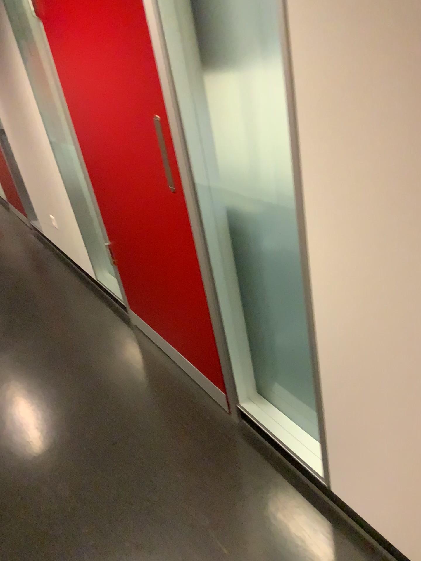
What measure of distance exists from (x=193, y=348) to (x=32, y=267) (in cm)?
212

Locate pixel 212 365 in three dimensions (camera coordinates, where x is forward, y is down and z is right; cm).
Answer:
(180, 35, 1)

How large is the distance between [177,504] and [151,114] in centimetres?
122

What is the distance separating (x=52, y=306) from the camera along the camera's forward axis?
291cm

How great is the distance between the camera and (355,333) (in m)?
0.99

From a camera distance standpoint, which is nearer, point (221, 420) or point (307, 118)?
point (307, 118)

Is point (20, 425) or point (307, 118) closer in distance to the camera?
point (307, 118)

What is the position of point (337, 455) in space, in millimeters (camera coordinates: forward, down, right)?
(1245, 486, 343)

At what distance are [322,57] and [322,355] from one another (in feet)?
2.17

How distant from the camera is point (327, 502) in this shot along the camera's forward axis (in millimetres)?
1407

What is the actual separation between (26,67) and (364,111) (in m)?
2.17

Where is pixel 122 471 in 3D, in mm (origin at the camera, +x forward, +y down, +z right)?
(1667, 706, -311)

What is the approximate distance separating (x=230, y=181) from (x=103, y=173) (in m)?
0.82

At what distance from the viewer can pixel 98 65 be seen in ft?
5.11

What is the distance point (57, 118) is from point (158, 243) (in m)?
1.08

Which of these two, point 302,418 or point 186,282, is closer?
point 302,418

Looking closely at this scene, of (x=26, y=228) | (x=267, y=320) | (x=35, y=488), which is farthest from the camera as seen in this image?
(x=26, y=228)

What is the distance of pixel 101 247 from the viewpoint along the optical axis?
8.74 ft

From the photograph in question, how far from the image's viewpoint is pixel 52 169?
2.75 meters

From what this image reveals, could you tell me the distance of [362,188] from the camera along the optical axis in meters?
0.82

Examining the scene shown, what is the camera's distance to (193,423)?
5.96 feet

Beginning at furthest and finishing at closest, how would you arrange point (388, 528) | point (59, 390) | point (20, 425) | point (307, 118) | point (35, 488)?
point (59, 390) > point (20, 425) > point (35, 488) > point (388, 528) > point (307, 118)

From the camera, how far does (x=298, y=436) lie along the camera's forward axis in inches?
59.4
